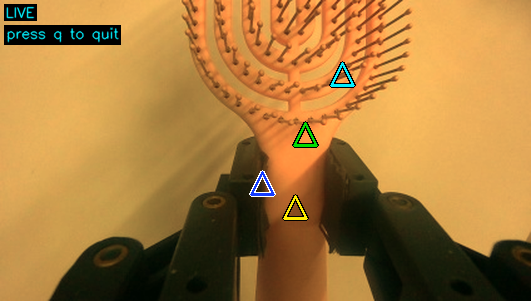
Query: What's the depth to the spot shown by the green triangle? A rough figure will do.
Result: Approximately 4 inches.
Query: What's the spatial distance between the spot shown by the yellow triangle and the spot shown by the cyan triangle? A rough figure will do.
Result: approx 2 inches
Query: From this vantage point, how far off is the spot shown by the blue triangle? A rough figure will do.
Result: It's roughly 3 inches from the lens.
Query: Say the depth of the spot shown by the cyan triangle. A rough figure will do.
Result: Roughly 3 inches from the viewpoint.
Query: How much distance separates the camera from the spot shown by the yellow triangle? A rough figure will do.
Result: Roughly 4 inches.
